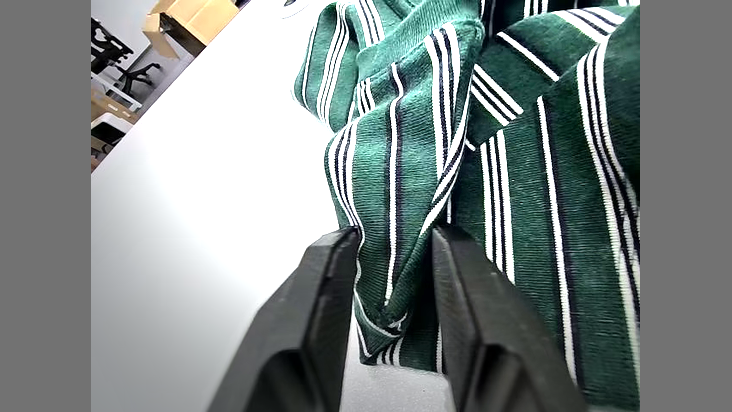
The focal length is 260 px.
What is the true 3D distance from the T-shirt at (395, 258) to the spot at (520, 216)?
4.8 centimetres
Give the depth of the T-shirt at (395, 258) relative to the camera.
That's 9.6 centimetres.
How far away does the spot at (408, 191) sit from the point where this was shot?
About 9.6 centimetres from the camera.
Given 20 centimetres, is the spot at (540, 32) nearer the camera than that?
Yes.
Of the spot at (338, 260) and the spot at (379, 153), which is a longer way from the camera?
the spot at (379, 153)
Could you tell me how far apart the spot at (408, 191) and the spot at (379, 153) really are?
Around 2.0 centimetres.
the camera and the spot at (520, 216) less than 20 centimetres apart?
Yes.
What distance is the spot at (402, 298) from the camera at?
9.3 centimetres, roughly.
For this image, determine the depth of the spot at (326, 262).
I'd say 7.1 centimetres.
